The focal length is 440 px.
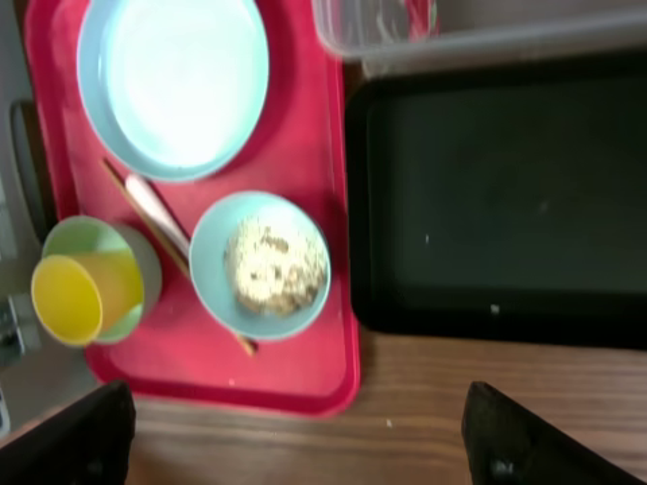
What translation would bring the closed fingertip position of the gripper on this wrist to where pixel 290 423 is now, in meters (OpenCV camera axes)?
(-0.027, 0.140, 0.325)

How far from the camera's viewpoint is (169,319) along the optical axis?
1.413 ft

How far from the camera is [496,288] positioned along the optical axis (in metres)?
0.34

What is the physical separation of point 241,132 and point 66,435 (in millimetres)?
319

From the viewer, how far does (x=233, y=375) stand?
0.42 metres

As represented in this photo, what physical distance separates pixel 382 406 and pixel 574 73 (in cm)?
29.6

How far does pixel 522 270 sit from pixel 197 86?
0.989ft

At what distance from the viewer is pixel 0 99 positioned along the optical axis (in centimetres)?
39.1

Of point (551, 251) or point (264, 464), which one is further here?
point (264, 464)

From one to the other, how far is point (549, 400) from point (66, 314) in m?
0.40

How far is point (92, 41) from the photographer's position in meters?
0.37

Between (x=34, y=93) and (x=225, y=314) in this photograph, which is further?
(x=34, y=93)

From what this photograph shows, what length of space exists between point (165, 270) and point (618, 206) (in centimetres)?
37.7

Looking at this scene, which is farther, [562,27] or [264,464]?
[264,464]

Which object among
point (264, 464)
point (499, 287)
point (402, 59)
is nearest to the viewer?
point (402, 59)

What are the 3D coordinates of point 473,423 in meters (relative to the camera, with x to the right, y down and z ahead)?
(0.031, 0.037, 0.092)

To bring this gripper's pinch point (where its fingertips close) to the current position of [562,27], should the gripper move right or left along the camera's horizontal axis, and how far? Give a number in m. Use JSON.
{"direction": "right", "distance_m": 0.119}

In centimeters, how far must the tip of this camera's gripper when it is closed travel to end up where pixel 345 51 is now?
20.3

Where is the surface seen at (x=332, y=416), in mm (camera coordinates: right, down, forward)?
(7, 162, 406)

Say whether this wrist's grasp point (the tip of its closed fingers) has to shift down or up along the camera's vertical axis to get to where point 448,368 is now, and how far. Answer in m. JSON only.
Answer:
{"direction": "down", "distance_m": 0.070}

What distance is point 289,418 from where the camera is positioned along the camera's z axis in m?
0.42

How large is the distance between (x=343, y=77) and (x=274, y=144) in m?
0.08

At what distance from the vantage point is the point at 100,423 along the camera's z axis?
7.7cm

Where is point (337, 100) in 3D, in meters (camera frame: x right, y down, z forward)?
(0.010, -0.109, 0.336)

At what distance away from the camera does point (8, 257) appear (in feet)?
1.29

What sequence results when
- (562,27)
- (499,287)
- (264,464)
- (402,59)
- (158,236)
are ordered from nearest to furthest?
(562,27), (402,59), (499,287), (158,236), (264,464)

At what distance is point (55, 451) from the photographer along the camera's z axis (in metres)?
0.06
